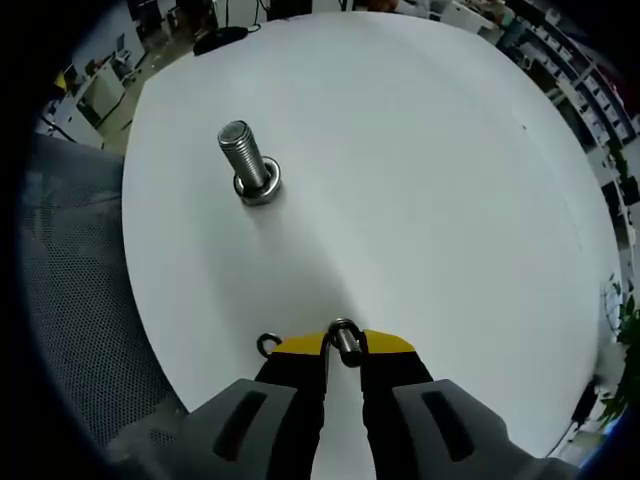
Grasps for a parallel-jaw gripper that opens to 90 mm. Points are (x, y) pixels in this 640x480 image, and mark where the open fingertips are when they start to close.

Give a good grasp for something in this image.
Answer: [[222, 185], [273, 142]]

